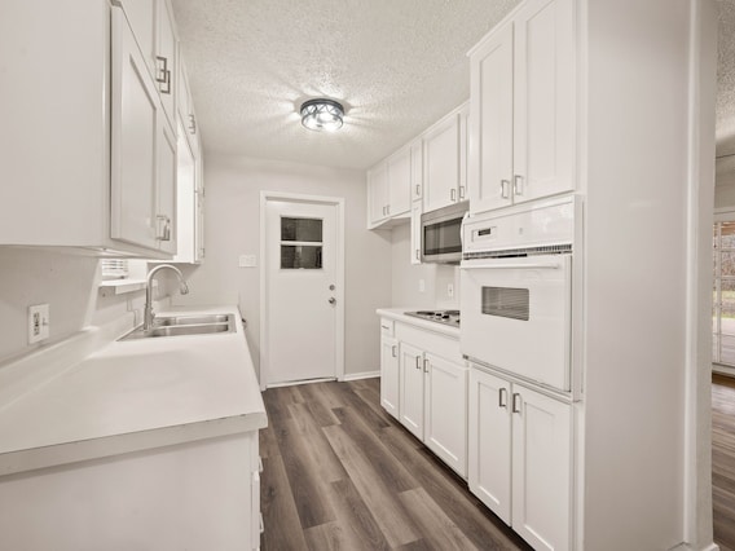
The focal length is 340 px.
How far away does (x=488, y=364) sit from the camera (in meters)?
1.65

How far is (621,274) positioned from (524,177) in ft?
1.73

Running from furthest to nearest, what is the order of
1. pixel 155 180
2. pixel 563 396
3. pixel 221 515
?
pixel 563 396, pixel 155 180, pixel 221 515

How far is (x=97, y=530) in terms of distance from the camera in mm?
668

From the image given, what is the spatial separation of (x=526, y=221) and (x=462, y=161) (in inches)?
39.9

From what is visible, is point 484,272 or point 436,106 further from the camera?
point 436,106

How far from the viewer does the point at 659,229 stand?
141 centimetres

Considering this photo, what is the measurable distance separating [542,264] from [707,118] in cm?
97

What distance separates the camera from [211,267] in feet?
10.6

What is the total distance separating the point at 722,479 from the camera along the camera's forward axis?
6.76 feet

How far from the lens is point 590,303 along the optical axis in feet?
4.16

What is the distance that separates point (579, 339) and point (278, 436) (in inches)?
81.8

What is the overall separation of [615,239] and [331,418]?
2.31m

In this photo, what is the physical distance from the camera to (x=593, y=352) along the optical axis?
1267 mm

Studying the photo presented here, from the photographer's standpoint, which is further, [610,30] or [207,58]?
[207,58]

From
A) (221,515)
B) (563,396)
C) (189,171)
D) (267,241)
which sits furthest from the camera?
(267,241)

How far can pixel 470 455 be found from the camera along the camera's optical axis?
182 centimetres

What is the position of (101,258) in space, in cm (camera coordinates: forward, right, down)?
(142, -117, -8)

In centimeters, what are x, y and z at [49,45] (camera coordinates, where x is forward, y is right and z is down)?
(62, -61, -44)

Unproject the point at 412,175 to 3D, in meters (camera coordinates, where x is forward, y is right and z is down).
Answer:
(2.92, 0.37, -0.86)

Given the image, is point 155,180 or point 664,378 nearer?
point 155,180

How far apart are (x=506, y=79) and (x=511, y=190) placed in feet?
1.67

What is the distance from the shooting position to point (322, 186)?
144 inches
